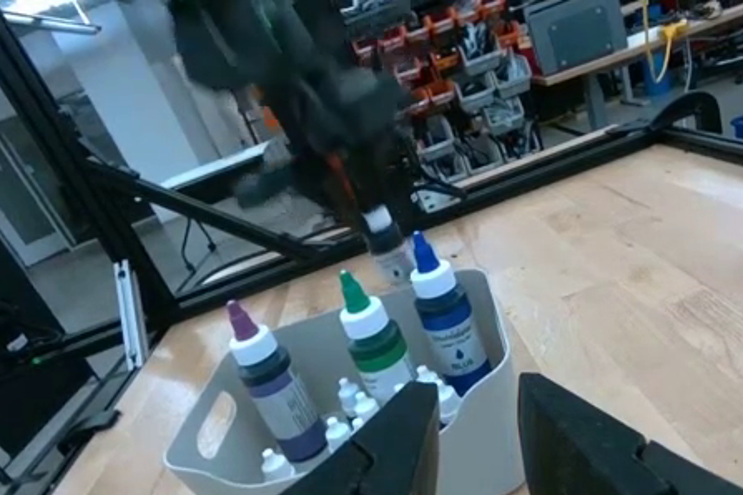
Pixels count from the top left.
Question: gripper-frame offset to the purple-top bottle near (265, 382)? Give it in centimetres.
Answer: It's 11.3 cm to the left, 11.2 cm down and 20.4 cm forward.

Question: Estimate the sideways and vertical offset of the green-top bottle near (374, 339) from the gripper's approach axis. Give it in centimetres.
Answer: To center the green-top bottle near (374, 339) on the tool axis, the gripper moves 4.2 cm to the left and 8.2 cm down.

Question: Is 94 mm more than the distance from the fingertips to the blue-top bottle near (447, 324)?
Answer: No

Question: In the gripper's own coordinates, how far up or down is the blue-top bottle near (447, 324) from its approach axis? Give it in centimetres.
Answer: The up/down offset of the blue-top bottle near (447, 324) from the tool axis, in the end effector's frame, is 7.8 cm down.

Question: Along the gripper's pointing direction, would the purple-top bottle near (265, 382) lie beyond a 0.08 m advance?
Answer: Yes

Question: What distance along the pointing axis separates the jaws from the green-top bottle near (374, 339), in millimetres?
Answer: Around 204 mm forward.

